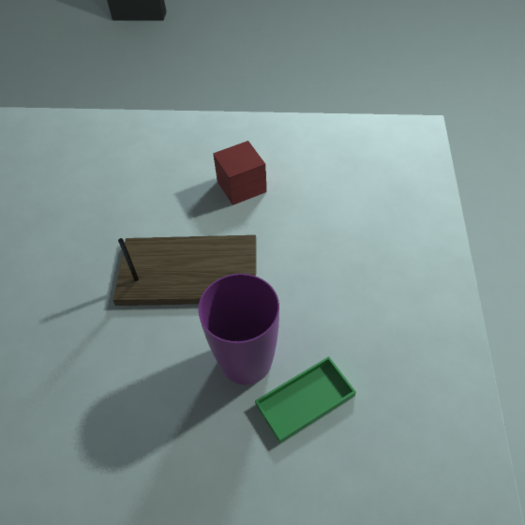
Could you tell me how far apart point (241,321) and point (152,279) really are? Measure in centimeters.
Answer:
11.6 cm
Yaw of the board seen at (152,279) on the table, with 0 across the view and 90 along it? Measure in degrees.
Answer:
0 degrees
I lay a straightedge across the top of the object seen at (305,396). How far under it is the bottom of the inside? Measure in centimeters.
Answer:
0.8 cm
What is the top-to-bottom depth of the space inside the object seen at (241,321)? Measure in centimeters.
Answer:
9.4 cm
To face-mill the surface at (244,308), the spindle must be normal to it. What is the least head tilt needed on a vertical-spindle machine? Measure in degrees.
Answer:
85 degrees
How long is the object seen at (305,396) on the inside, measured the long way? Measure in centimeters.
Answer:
7.7 cm
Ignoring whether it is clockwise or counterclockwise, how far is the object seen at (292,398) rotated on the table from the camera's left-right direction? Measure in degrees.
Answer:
31 degrees
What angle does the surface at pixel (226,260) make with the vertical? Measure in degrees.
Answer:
90 degrees
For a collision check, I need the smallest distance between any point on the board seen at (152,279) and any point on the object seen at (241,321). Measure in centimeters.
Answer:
3.9 cm
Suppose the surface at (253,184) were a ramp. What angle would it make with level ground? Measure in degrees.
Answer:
90 degrees
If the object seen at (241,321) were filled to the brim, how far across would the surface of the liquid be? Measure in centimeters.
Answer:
6.3 cm
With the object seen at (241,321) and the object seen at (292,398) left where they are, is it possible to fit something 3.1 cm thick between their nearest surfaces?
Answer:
no
